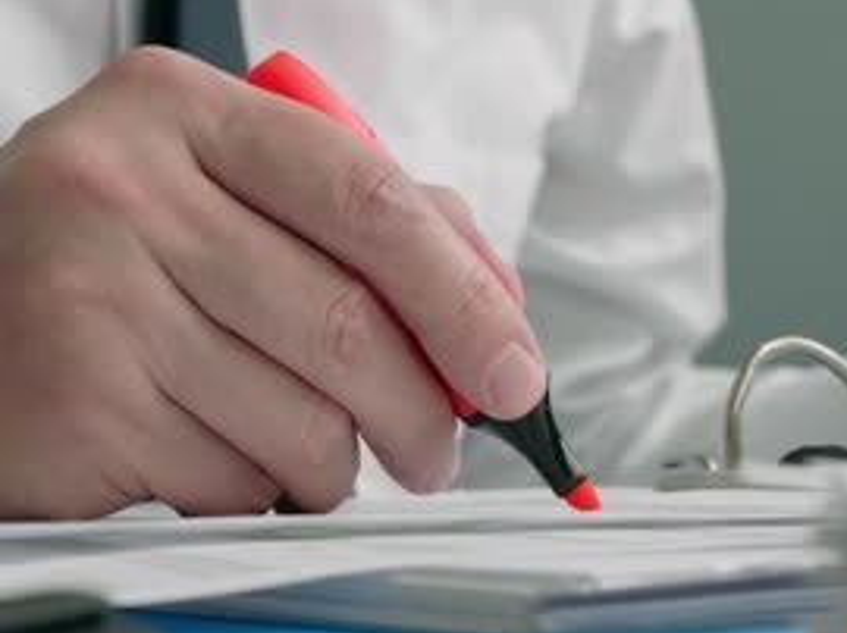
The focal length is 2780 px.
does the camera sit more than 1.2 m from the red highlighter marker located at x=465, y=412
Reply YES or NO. NO.
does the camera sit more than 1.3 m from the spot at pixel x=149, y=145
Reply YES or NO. NO.
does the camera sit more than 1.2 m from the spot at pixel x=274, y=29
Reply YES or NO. NO.
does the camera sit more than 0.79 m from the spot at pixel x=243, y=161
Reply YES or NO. NO.
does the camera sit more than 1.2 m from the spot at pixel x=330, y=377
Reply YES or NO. NO.
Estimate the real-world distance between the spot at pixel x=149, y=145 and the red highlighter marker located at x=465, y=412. It comes to 94 mm.
